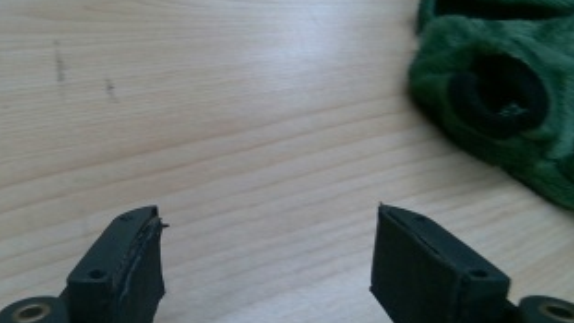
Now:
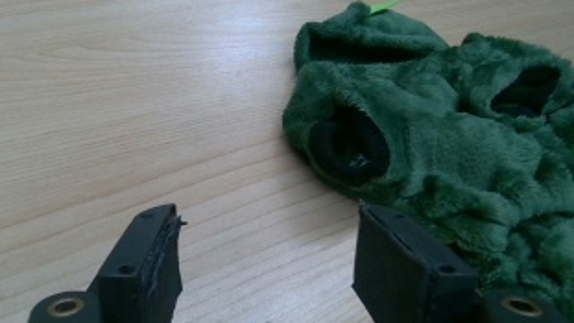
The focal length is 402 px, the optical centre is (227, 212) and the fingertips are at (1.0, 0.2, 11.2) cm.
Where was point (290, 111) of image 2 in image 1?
[419, 65]
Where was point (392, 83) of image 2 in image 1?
[534, 41]
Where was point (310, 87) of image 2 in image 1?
[441, 41]
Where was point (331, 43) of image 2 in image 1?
[459, 0]
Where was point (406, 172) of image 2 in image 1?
[559, 130]
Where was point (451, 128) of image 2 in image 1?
out of view
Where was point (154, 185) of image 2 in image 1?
[275, 129]
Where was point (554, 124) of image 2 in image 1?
out of view
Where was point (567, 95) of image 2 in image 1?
out of view
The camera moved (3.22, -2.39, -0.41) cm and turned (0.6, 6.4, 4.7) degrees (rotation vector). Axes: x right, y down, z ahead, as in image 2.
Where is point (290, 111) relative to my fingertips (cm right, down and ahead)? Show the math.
Same point in image 1: (419, 65)
Lens distortion: small
With the camera's turn undone = (419, 65) rotated by (-0.6, -6.4, -4.7) degrees = (354, 63)
Disparity in x = 354 - 290 = 64 px
Pixels from centre = 354 - 227 = 127 px
Depth = (focal length · move right - pixels from centre · move ahead) / disparity = (402 · 3.22 - 127 · (-0.41)) / 64 = (1294.44 - (-52.07)) / 64 = 1346.51 / 64 = 21.0 cm
Right of the camera = (x - centre x) · depth / focal length = (290 - 227) · 21.0 / 402 = 3.3 cm
Down from the camera = (y - centre y) · depth / focal length = (111 - 212) · 21.0 / 402 = -5.3 cm
Offset = (right, down, depth) - fingertips = (3.3, -5.3, 21.0) - (1.0, 0.2, 11.2) = (2.3, -5.5, 9.8) cm
Between the fingers? no
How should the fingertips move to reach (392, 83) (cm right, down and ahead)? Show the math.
Same point in image 1: (534, 41)
Lens distortion: small
With the camera's turn undone = (534, 41) rotated by (-0.6, -6.4, -4.7) degrees = (454, 37)
Disparity in x = 454 - 392 = 62 px
Pixels from centre = 454 - 227 = 227 px
Depth = (focal length · move right - pixels from centre · move ahead) / disparity = (402 · 3.22 - 227 · (-0.41)) / 62 = (1294.44 - (-93.07)) / 62 = 1387.51 / 62 = 22.4 cm
Right of the camera = (x - centre x) · depth / focal length = (392 - 227) · 22.4 / 402 = 9.2 cm
Down from the camera = (y - centre y) · depth / focal length = (83 - 212) · 22.4 / 402 = -7.2 cm
Offset = (right, down, depth) - fingertips = (9.2, -7.2, 22.4) - (1.0, 0.2, 11.2) = (8.2, -7.4, 11.2) cm
Between the fingers? no
